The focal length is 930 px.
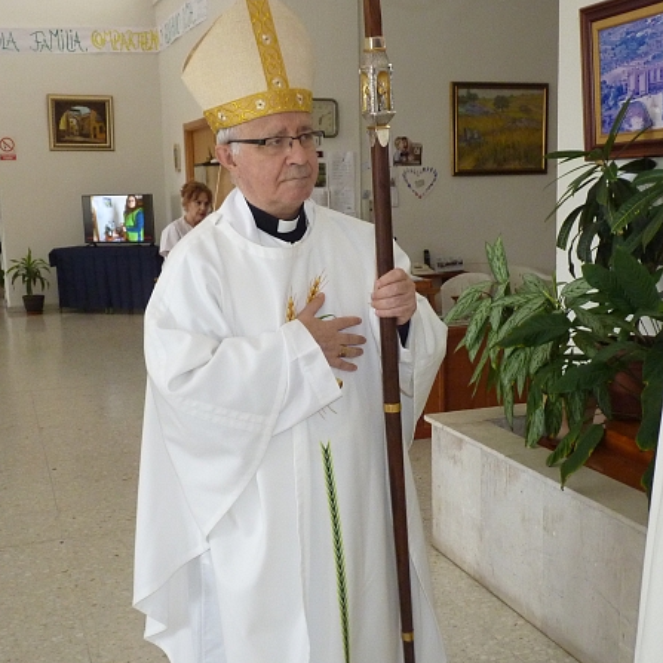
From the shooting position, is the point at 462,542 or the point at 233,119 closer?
the point at 233,119

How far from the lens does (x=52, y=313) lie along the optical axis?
10.5 m

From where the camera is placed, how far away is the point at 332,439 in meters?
1.76

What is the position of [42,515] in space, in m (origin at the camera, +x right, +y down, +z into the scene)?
(-1.17, 0.74, 3.77)

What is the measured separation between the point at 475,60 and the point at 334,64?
1.09 metres

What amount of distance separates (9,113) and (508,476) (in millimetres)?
8866

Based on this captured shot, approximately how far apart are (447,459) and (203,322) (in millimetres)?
1690

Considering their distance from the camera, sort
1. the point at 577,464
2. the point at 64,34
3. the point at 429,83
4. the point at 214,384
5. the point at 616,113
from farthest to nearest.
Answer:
the point at 64,34
the point at 429,83
the point at 616,113
the point at 577,464
the point at 214,384

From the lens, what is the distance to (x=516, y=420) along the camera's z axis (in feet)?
11.0

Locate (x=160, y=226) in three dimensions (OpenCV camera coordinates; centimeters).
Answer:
(-199, -123, 1093)

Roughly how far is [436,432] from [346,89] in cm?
370

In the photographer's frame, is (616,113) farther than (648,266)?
Yes

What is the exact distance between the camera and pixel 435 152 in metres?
6.69

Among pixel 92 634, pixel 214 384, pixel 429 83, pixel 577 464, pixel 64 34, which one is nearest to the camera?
pixel 214 384

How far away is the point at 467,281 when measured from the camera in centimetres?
502

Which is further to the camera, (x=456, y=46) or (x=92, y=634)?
(x=456, y=46)

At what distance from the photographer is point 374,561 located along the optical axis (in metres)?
1.81

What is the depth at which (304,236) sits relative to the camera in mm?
1835

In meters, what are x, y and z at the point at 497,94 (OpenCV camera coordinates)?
(1.20, -1.72, 6.74)

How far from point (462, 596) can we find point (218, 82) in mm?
1888

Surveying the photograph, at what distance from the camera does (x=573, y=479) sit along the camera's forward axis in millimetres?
2603

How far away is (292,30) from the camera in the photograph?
182cm

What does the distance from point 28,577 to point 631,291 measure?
86.9 inches
